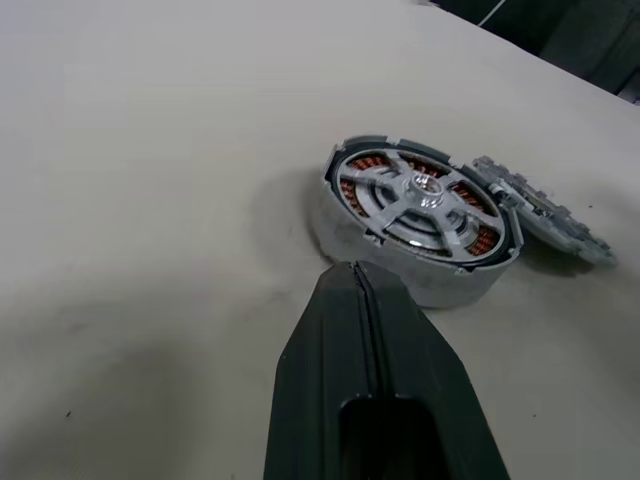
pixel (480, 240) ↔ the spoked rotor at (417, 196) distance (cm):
3.1
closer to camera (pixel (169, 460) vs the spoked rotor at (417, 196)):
pixel (169, 460)
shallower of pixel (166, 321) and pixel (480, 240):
pixel (166, 321)
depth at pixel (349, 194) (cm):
15.4
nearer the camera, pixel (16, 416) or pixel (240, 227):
pixel (16, 416)
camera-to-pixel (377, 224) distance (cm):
14.3
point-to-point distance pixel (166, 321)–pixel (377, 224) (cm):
7.7
